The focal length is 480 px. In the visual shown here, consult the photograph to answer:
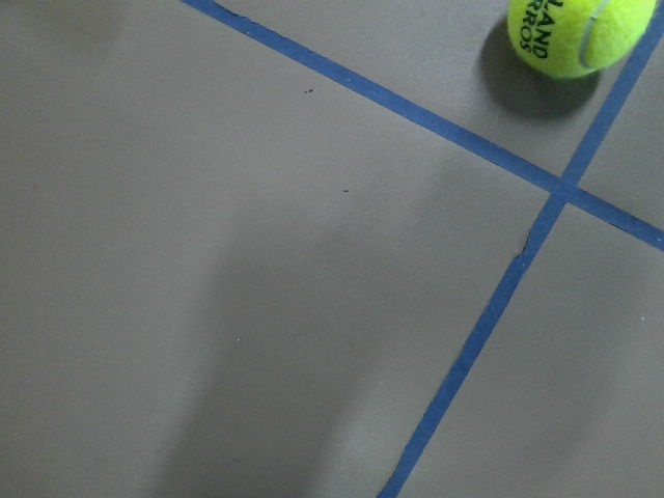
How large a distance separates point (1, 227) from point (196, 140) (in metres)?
0.143

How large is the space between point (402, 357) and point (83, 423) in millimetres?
206

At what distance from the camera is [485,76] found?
0.921 ft

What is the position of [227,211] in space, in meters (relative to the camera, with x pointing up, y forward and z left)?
(0.022, 0.297, 0.065)

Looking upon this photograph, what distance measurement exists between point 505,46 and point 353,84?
91 mm

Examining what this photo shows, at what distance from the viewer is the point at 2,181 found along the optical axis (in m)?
0.314

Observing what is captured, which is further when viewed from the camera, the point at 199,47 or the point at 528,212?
the point at 199,47

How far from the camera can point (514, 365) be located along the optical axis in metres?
0.276

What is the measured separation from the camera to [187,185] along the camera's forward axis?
0.300m

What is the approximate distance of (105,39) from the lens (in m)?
0.308

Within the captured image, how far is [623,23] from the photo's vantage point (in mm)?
220

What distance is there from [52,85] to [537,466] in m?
0.380

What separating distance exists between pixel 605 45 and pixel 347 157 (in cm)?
14.2

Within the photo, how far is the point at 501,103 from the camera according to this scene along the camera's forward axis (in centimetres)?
27.9

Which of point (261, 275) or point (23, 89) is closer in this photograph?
point (261, 275)

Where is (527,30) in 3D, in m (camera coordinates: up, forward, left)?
(0.108, 0.238, -0.097)

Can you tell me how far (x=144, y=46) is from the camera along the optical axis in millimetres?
305

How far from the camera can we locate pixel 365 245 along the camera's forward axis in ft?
0.940

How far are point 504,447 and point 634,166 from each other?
0.176 meters

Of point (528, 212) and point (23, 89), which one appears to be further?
point (23, 89)

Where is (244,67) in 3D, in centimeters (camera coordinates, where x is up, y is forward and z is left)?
(11.1, 29.7, 5.5)
